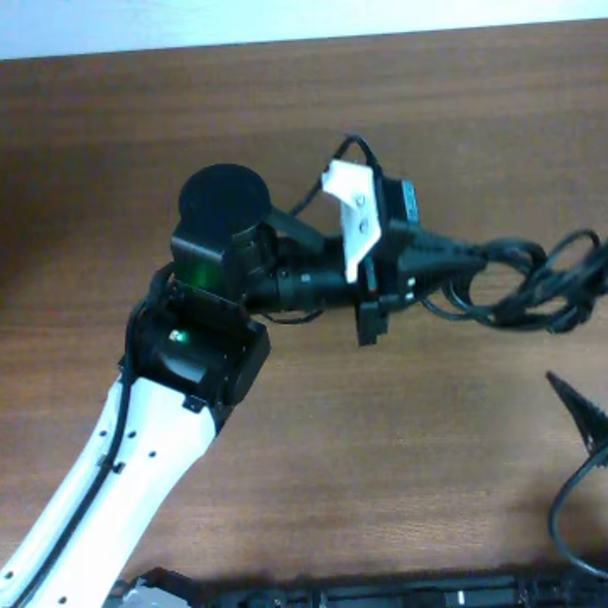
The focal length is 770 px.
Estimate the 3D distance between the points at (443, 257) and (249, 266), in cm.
14.1
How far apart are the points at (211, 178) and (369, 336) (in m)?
0.160
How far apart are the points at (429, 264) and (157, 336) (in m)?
0.192
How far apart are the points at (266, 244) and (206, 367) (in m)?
0.088
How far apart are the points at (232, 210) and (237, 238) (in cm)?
1.9
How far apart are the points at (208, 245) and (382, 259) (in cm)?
12.8
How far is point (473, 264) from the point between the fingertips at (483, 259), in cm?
1.1
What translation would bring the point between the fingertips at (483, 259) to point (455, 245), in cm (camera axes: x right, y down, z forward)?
-2.3, -0.9, -1.5
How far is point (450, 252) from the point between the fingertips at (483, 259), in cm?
3.4
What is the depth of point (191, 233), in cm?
46.4
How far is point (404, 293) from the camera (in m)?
0.580
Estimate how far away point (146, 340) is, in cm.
50.6
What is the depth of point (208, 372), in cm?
49.6
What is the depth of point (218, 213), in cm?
47.2
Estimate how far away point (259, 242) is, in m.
0.488
